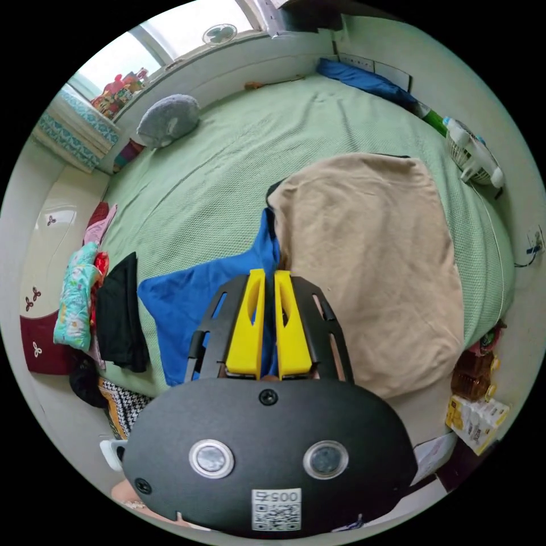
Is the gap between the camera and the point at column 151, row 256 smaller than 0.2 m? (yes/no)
No
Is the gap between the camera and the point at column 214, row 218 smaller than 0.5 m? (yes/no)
Yes
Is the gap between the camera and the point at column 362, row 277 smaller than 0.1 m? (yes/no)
No
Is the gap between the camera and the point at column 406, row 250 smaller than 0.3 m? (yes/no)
Yes
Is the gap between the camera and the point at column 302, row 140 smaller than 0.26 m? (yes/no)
No
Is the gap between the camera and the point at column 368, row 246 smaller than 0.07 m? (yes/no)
No
